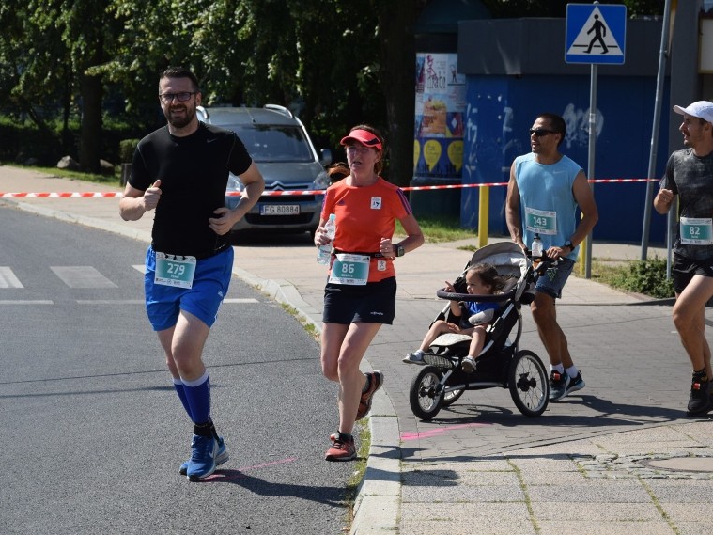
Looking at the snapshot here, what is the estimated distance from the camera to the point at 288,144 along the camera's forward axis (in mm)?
39822

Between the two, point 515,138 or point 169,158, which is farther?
point 515,138

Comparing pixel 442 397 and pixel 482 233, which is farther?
pixel 482 233

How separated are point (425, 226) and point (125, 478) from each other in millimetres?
27532

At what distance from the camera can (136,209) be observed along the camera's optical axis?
1235 centimetres

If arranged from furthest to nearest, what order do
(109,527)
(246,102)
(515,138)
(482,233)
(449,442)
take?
(246,102), (515,138), (482,233), (449,442), (109,527)

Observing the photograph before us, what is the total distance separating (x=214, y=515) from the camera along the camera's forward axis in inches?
438

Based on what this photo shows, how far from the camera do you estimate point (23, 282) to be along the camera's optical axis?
2778 centimetres

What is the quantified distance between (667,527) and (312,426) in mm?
5002

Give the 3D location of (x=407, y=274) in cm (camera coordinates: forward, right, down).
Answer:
(2899, 56, 7)

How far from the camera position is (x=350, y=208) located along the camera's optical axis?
43.7 ft

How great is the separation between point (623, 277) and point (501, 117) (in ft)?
34.8

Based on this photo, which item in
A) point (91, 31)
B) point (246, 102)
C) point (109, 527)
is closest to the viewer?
point (109, 527)

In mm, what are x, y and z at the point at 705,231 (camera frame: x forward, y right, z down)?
(15342, 2055, -210)

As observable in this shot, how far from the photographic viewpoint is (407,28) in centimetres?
4422

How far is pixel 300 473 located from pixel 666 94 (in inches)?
969

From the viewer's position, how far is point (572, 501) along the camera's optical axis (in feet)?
35.5

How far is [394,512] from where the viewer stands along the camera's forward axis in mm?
10567

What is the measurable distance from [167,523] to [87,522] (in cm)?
33

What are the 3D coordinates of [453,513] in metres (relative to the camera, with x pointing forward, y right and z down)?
(10.50, 0.39, 0.99)

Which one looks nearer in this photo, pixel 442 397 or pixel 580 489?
pixel 580 489

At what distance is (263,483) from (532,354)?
11.5 ft

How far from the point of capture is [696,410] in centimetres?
1506
